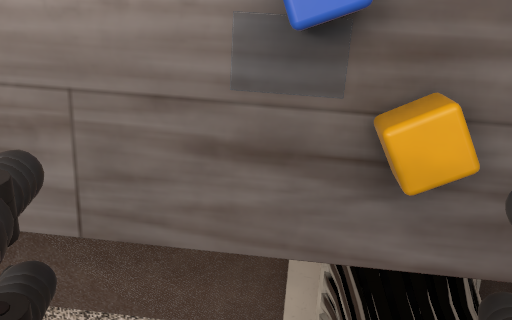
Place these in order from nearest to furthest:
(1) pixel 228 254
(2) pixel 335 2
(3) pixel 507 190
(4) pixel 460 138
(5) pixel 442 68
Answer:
(2) pixel 335 2
(4) pixel 460 138
(5) pixel 442 68
(3) pixel 507 190
(1) pixel 228 254

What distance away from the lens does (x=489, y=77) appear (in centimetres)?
33.3

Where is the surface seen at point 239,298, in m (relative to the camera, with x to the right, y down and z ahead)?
(-0.050, 0.420, 1.343)

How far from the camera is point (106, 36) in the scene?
352mm

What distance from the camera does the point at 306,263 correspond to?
3.724ft

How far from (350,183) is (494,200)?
0.12m

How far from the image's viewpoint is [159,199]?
15.45 inches

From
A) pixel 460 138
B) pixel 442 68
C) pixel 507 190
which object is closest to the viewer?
pixel 460 138

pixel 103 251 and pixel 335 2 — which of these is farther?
pixel 103 251

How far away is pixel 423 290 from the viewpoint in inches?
32.07

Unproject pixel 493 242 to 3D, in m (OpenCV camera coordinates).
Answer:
(0.201, 0.070, 0.375)

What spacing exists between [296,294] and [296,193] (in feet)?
2.81

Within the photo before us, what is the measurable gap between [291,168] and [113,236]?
0.583ft

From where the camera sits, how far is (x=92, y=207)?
40.2cm

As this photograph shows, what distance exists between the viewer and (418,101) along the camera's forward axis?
1.090ft

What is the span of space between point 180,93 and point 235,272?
3.383 feet

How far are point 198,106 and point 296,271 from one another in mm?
864

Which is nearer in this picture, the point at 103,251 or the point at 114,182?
the point at 114,182

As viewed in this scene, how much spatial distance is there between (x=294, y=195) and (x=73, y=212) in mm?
202

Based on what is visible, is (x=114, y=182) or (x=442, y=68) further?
(x=114, y=182)

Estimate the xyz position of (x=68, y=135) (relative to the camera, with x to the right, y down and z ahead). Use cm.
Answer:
(-16.2, -2.1, 38.2)

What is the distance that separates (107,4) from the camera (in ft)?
1.13

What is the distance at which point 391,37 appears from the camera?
0.33 metres
